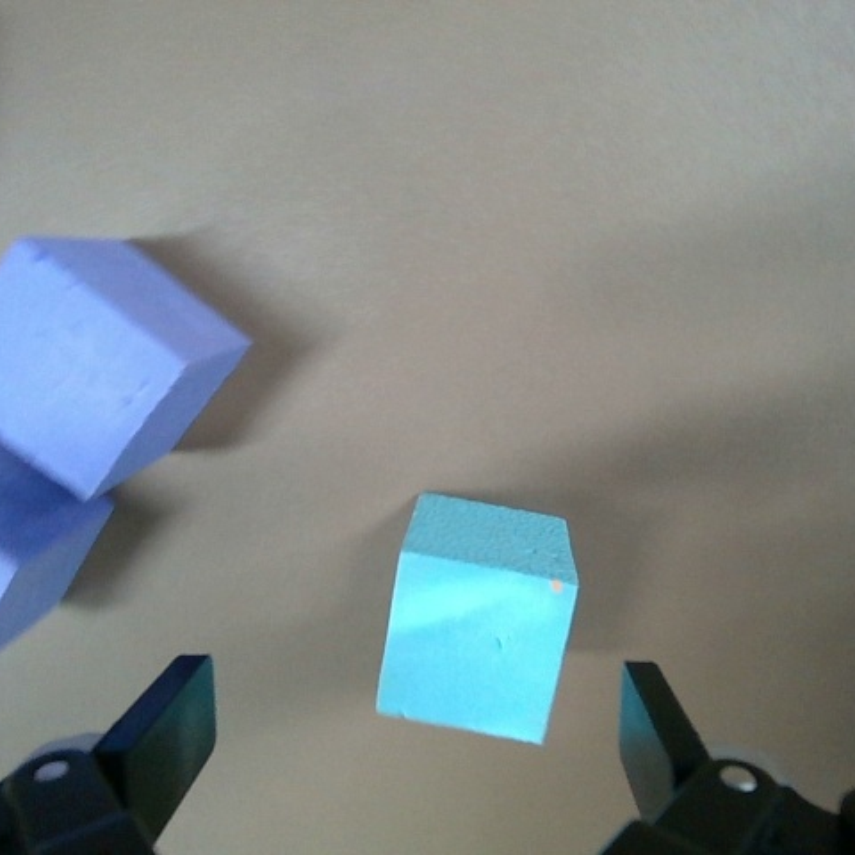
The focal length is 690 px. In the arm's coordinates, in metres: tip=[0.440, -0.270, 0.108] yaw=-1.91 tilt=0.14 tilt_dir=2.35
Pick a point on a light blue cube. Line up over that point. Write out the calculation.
Light blue cube: pixel (476, 620)
Where the gripper would land: (440, 588)
Error right in the image: about 0.011 m
Error up in the image: about -0.011 m
Image right, in the arm's axes = (cos(yaw), sin(yaw)) = (cos(-1.91), sin(-1.91)) = (-0.333, -0.943)
Image up, in the arm's axes = (-sin(yaw), cos(yaw)) = (0.943, -0.333)
Move = error right * image right + error up * image up = 0.011 * (-0.333, -0.943) + (-0.011) * (0.943, -0.333) = (-0.014, -0.007) m
Goal = tip + move = (0.440, -0.270) + (-0.014, -0.007) = (0.426, -0.277) m
Length of the move = sqrt((-0.014)^2 + (-0.007)^2) = 0.016 m
Lined up to begin with (within 0.02 m)? 0.016 < 0.02, so yes
